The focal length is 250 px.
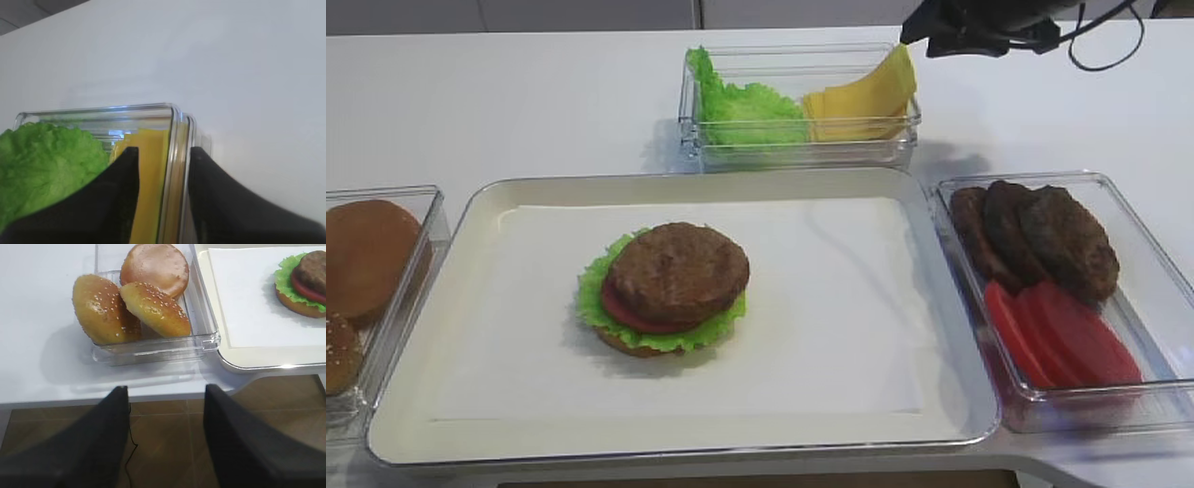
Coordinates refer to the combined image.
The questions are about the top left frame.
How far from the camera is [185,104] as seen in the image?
9.56 inches

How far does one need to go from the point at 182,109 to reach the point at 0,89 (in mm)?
404

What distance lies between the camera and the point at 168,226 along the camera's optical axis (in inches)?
6.02

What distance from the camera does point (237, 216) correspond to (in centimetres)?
6.1

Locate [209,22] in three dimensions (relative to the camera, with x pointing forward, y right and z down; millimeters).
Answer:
(254, 46, -93)

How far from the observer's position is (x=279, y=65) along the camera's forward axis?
20.4cm

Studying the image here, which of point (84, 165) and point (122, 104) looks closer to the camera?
point (84, 165)

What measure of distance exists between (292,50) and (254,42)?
33mm

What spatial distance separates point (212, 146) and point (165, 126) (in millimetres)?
51

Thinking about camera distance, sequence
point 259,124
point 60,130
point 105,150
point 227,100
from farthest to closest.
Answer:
point 60,130 > point 105,150 > point 227,100 > point 259,124

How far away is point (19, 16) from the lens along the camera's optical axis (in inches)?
45.03

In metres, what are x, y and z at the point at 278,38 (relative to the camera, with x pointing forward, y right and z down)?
(0.211, 0.095, -0.064)

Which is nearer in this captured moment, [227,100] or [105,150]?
[227,100]

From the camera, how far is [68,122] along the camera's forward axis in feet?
0.842

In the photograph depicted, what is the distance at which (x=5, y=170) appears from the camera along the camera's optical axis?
23.8 cm

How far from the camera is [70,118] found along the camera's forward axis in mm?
248

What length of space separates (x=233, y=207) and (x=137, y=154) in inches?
2.17

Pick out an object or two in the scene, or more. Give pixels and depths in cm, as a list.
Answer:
- cheese (150, 168): 18.6 cm
